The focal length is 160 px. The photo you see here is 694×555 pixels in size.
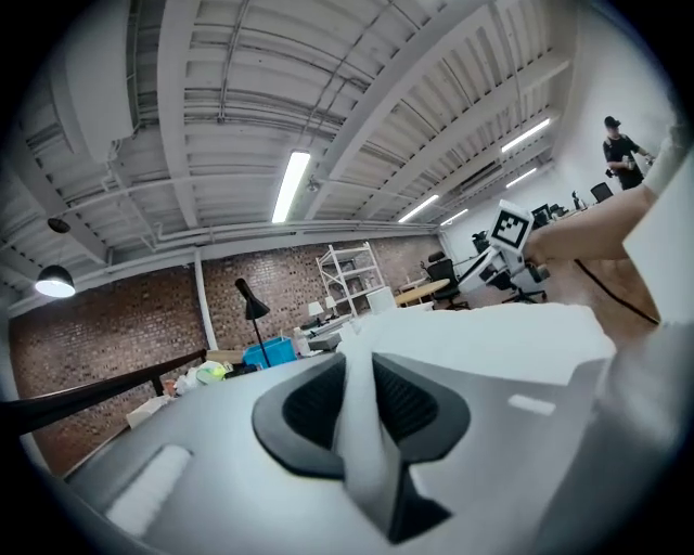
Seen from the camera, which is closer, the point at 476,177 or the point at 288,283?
the point at 288,283

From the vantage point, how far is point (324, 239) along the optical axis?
11.732 feet

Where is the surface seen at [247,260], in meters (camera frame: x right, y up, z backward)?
(-1.798, 0.219, -2.576)

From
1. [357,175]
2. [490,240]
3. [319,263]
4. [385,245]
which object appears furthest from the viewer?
[385,245]

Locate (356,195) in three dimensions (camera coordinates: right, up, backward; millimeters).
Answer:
(103, 1635, -3262)

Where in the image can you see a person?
(620, 151)

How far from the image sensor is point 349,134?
157.9 centimetres

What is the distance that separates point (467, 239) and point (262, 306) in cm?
586.7

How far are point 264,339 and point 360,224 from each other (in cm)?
310.6

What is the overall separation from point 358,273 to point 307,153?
2446 mm

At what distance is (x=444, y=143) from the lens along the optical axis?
210.2 cm

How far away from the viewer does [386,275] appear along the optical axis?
4.207m

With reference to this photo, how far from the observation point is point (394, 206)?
4143 mm

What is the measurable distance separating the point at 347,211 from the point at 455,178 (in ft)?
9.255

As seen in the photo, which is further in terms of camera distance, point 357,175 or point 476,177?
point 476,177

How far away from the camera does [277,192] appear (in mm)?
2362

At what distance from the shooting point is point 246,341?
85.36 inches

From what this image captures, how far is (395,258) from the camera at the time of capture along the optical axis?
15.234 feet
